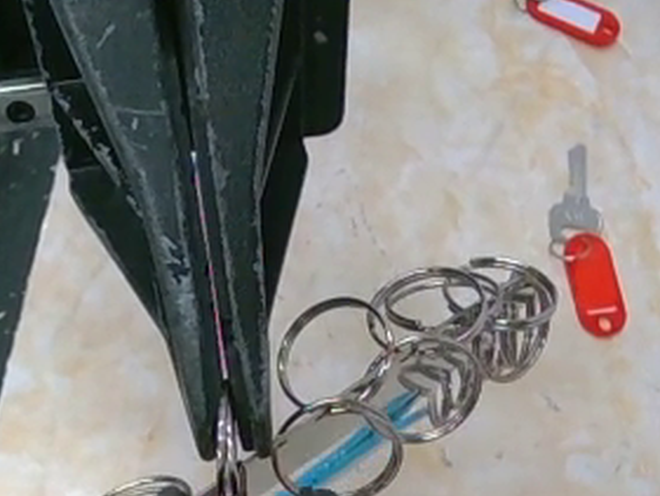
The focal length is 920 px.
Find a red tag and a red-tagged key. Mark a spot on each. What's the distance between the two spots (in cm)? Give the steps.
Red tag: pixel (564, 12), depth: about 44.8 cm
Red-tagged key: pixel (590, 262), depth: about 41.1 cm
Offset in the image plane: about 12.7 cm
Depth offset = 44.8 - 41.1 = 3.7 cm
Straight-line distance = sqrt(offset in the image plane^2 + depth offset^2) = sqrt(12.7^2 + 3.7^2) = 13.2 cm
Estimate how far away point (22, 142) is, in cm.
42.0
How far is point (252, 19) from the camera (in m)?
0.138
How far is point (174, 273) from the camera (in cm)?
14.3
